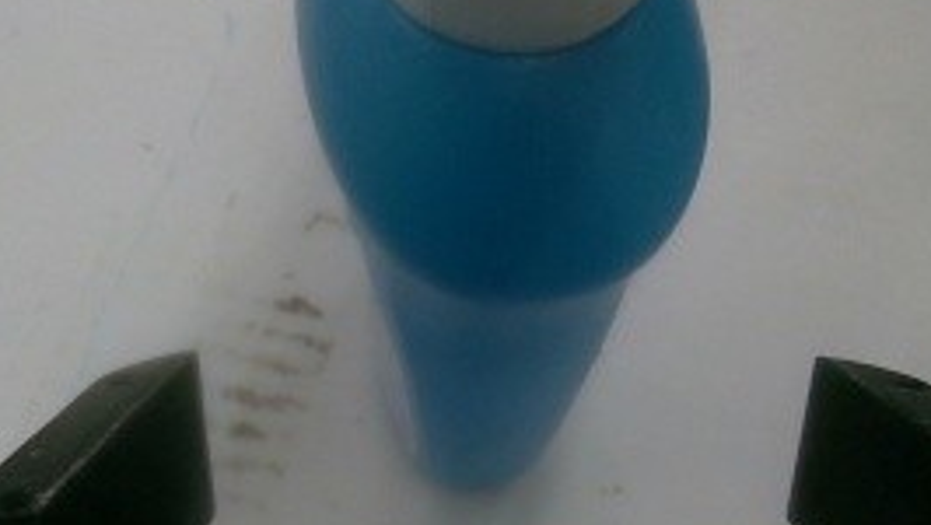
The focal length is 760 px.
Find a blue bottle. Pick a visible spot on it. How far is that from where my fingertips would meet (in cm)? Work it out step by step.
Where the fingertips would meet: at (492, 421), depth ~ 11.4 cm
Blue bottle: at (505, 82), depth ~ 8.2 cm
Forward = object depth - fingertip depth = 8.2 - 11.4 = -3.2 cm
Right of the fingertips ~ -0.1 cm
Down from the fingertips ~ -3.9 cm
Total distance = sqrt(forward**2 + right**2 + down**2) = sqrt((-3.2)**2 + (-0.1)**2 + (-3.9)**2) = 5.0 cm
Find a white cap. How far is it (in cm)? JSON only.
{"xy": [512, 1], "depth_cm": 7.4}
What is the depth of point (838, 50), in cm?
28.3
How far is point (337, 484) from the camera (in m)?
0.239
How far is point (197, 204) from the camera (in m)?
0.266
